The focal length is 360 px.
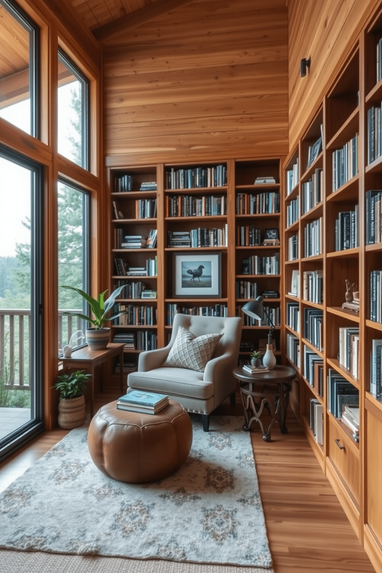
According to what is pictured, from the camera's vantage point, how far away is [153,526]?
1755mm

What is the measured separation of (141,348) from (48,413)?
1.34 meters

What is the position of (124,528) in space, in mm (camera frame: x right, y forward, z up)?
(-327, 1744, -1185)

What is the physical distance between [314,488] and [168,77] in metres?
4.12

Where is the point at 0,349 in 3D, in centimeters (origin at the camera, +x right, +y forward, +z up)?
(-142, 265, -47)

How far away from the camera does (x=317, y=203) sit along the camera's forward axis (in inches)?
98.7

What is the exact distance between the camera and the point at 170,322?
4.05 metres

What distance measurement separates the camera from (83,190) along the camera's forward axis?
386 cm

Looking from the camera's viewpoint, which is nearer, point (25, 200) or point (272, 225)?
point (25, 200)

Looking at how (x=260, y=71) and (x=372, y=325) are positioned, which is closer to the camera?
(x=372, y=325)

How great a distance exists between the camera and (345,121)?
1.96 m

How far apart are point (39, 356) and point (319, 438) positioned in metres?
2.25

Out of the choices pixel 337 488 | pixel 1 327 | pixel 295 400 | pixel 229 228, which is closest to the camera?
pixel 337 488

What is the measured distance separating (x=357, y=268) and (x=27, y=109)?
279 cm

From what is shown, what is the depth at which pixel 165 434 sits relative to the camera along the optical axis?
81.9 inches

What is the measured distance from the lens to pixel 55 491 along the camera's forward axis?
2057 millimetres

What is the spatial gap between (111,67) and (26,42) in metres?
1.43

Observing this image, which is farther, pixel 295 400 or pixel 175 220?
pixel 175 220

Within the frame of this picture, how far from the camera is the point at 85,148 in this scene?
398 cm

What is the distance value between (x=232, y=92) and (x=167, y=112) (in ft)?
2.45

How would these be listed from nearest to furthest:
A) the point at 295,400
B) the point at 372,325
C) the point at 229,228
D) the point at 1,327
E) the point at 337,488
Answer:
the point at 372,325 < the point at 337,488 < the point at 1,327 < the point at 295,400 < the point at 229,228

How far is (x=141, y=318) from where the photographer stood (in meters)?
4.10

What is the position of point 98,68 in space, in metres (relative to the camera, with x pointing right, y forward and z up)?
(-1.05, 4.05, 2.48)
